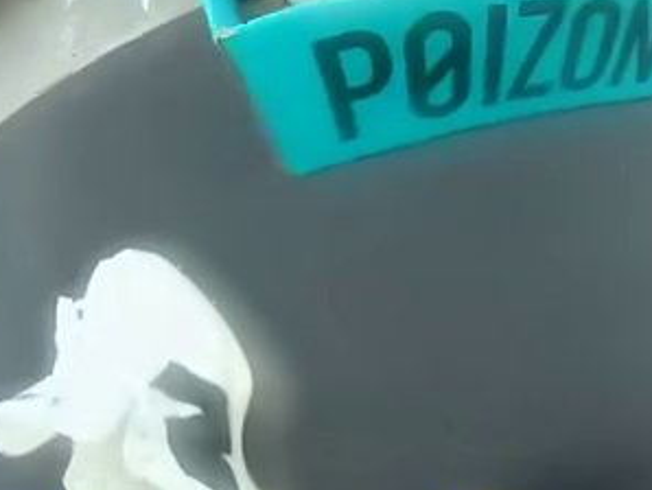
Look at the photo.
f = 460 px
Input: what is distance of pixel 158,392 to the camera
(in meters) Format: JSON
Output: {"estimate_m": 0.245}
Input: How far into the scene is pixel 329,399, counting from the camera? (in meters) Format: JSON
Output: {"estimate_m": 0.303}
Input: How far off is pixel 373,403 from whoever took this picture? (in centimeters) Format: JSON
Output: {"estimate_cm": 29.7}
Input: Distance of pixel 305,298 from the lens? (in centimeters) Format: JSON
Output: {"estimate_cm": 33.7}
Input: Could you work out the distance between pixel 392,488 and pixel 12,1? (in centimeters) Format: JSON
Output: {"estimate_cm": 396.7}
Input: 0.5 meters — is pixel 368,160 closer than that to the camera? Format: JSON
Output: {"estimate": true}
